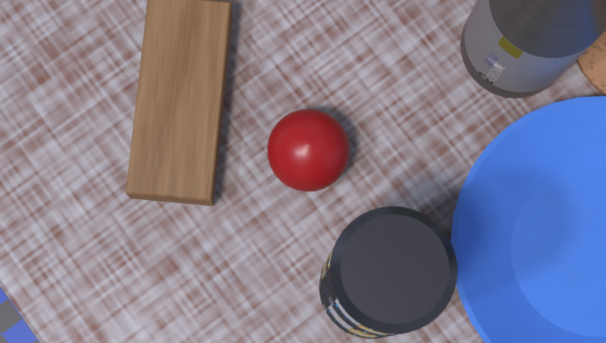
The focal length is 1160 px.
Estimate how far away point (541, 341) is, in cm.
59.7
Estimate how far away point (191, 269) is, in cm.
60.9
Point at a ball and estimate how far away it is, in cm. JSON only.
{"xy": [308, 150], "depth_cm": 57.8}
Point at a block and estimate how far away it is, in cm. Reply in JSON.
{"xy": [180, 101], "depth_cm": 60.0}
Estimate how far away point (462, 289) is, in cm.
58.7
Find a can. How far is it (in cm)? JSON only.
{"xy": [388, 274], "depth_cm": 47.7}
